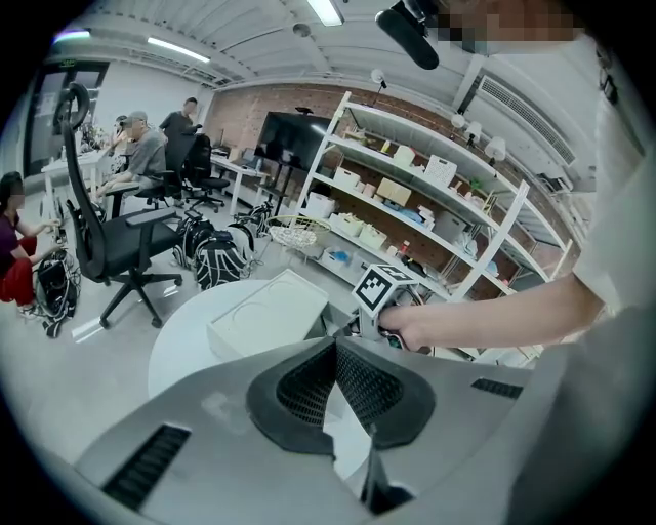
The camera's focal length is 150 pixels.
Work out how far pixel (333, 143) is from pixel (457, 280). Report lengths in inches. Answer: 91.0 inches
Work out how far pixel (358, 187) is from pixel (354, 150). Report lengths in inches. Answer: 14.8 inches
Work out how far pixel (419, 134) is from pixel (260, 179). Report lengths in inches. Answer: 93.3 inches
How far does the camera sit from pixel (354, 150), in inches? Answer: 51.8 inches
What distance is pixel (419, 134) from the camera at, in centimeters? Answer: 109.2 centimeters
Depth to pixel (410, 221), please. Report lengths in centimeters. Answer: 129.3 centimeters
